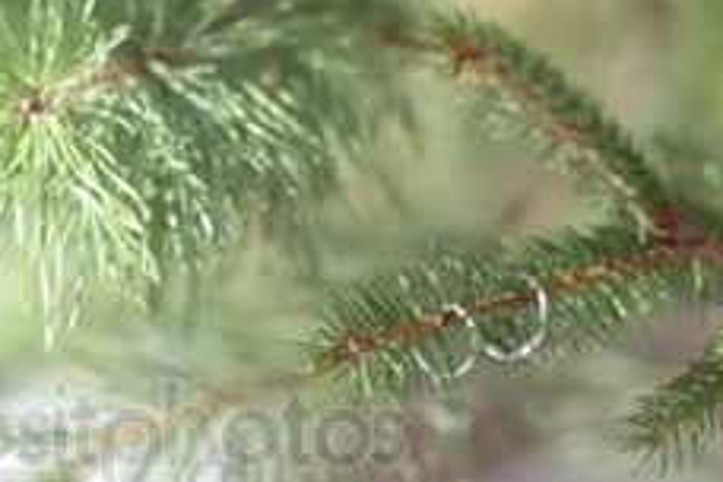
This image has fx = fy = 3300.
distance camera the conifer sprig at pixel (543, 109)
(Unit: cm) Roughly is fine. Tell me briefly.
84cm, roughly.
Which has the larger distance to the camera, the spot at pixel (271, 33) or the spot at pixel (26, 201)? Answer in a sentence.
The spot at pixel (271, 33) is the farther one.
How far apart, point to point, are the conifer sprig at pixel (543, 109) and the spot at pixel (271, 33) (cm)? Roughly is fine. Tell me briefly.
Roughly 9cm in a straight line.
